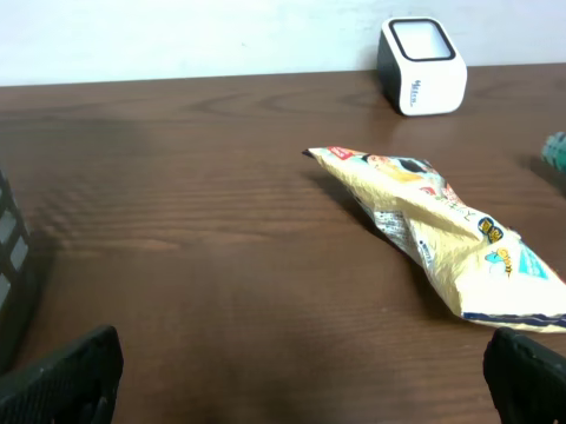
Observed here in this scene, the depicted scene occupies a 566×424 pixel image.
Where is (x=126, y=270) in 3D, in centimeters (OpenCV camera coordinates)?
(-11.7, 4.4, 29.3)

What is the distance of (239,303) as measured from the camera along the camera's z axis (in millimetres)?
270

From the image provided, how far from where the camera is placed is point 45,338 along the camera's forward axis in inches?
9.87

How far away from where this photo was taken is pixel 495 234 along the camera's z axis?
0.24 m

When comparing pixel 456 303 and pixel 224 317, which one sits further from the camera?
pixel 224 317

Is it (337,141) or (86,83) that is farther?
(86,83)

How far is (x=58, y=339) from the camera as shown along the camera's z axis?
0.822ft

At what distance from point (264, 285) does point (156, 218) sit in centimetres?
12.1

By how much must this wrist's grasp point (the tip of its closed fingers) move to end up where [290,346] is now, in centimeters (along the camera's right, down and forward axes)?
(0.2, 5.3, 15.0)

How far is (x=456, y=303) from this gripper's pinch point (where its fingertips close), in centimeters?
17.7

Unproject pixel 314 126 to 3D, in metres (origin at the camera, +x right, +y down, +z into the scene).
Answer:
(0.038, -0.102, 0.456)

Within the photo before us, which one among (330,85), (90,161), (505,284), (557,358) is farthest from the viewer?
(330,85)

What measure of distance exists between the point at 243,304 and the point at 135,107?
0.34 meters

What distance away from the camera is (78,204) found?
13.81 inches

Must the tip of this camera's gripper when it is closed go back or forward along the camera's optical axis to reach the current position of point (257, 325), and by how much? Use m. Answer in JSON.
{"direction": "forward", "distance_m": 0.162}

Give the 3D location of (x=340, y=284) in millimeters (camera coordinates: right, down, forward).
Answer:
(43, 54, 282)

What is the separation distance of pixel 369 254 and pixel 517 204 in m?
0.16

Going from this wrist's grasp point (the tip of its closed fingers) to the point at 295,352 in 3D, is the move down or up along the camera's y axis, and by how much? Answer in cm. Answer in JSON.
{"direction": "down", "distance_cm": 5.5}

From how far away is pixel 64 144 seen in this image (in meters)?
0.42

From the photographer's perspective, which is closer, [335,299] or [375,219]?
[335,299]

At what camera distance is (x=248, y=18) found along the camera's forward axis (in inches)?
20.51

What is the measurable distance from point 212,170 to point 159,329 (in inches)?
7.09

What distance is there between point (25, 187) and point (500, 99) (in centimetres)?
57.8

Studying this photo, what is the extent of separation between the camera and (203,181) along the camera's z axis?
0.38 meters

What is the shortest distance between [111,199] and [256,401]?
229 millimetres

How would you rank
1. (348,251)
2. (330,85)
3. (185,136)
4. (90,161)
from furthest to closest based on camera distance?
1. (330,85)
2. (185,136)
3. (90,161)
4. (348,251)

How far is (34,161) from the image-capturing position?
0.40 meters
